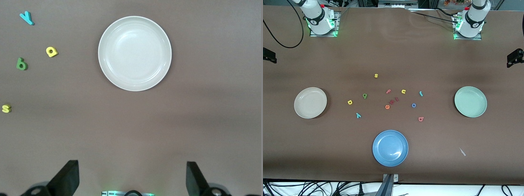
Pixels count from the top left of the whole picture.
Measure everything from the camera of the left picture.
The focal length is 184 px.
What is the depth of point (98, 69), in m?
0.528
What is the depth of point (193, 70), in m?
0.531
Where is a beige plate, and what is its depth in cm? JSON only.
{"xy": [135, 54], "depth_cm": 51.2}
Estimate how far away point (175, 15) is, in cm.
48.6
